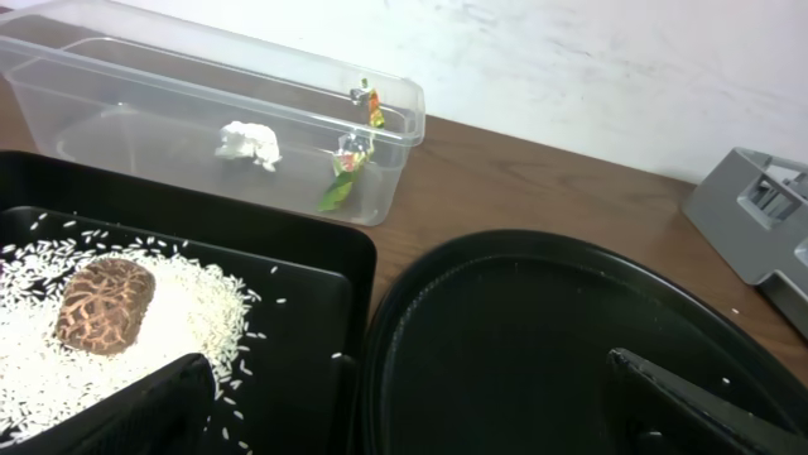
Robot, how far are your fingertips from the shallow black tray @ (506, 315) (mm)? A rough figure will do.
250 mm
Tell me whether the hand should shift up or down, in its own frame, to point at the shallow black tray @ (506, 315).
down
